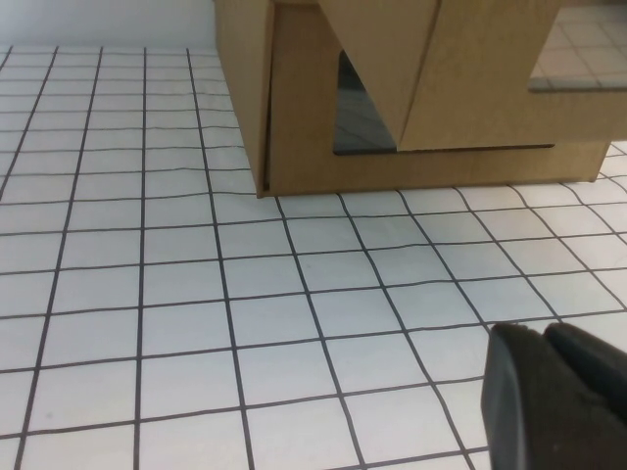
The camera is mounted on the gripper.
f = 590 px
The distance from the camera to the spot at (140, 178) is 0.415 meters.
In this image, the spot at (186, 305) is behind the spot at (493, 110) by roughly 0.097 meters.
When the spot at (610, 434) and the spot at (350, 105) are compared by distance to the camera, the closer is the spot at (610, 434).
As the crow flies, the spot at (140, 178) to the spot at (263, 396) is 0.206 meters.
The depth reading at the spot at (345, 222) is 0.392 meters.
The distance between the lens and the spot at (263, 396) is 0.273 meters.
